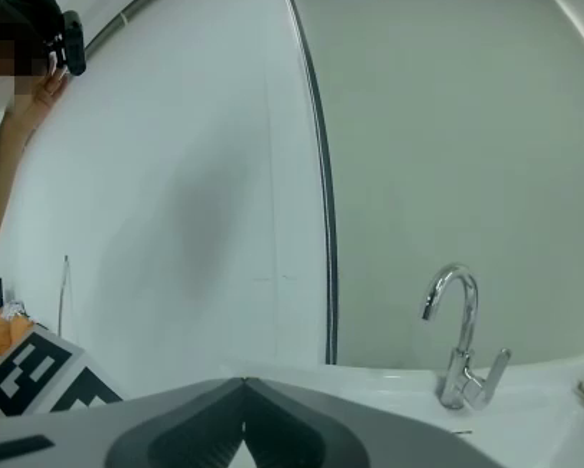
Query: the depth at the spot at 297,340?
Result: 0.439 meters
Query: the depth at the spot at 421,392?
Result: 0.332 meters
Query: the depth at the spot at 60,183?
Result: 0.832 meters
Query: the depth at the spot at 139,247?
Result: 0.585 meters
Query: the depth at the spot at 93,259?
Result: 0.653 meters
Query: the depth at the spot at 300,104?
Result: 0.519 meters
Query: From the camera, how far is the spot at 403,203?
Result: 0.583 meters
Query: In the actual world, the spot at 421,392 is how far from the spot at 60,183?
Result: 1.775 meters
